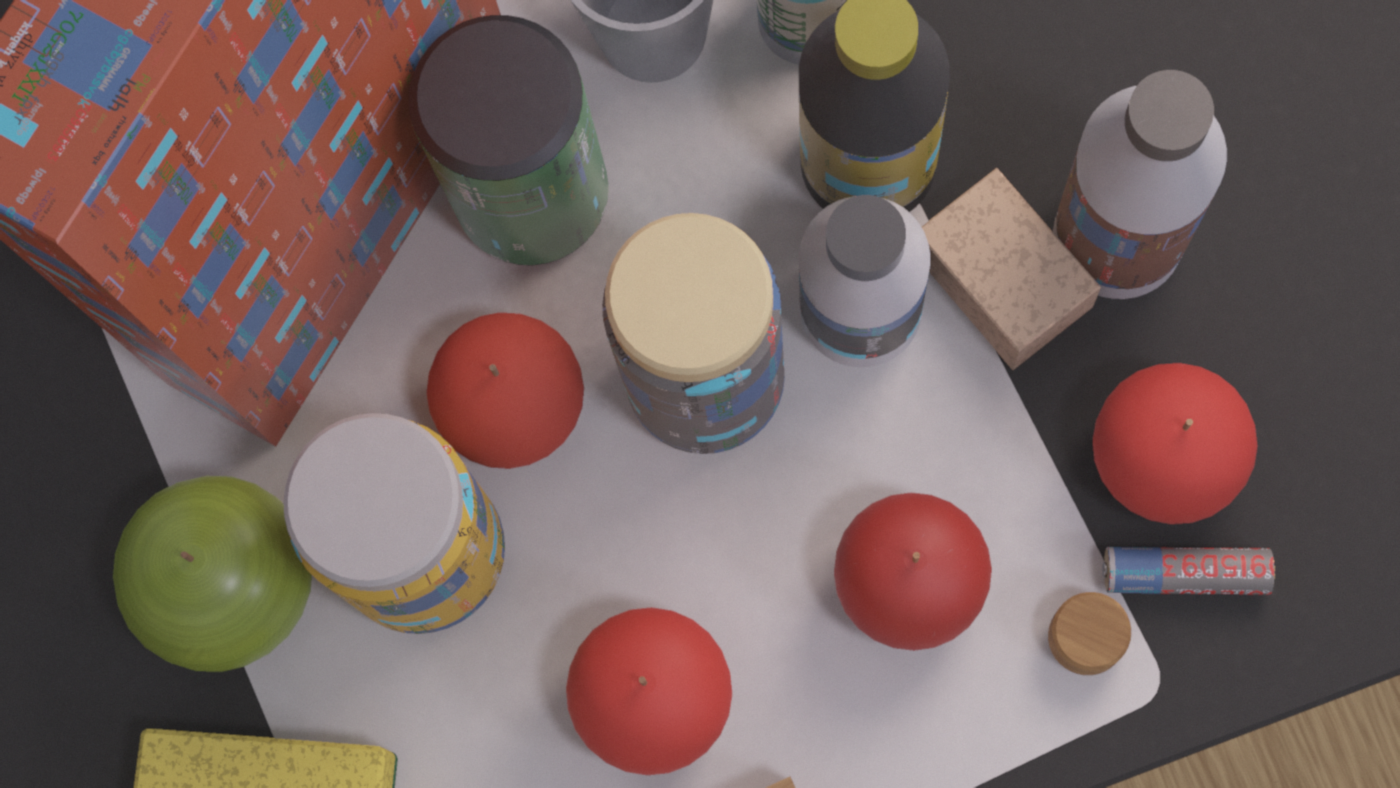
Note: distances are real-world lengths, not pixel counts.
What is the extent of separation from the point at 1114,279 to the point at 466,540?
0.285 metres

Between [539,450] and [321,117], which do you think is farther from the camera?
[539,450]

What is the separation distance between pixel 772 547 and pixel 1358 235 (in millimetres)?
277

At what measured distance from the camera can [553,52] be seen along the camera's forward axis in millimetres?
896

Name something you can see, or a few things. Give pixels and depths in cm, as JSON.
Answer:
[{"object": "bottle", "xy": [862, 280], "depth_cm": 89.8}, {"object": "battery", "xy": [1188, 570], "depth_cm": 94.4}]

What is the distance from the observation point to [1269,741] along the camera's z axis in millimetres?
1780

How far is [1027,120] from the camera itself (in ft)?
3.311

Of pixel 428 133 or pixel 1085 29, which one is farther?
pixel 1085 29

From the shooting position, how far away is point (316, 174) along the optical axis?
0.874m

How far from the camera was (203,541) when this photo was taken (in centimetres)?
91.2

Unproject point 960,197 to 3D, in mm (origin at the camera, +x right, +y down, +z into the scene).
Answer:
(106, -80, 970)

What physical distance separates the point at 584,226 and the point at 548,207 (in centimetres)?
5.1

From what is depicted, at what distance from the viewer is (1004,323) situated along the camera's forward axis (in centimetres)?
95.6

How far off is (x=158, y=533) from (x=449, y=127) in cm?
19.3

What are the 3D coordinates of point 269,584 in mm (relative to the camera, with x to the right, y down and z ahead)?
(-166, 73, 918)

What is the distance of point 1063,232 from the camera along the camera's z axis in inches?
38.00

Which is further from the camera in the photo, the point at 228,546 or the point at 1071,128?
the point at 1071,128

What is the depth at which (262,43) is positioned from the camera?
0.769 m
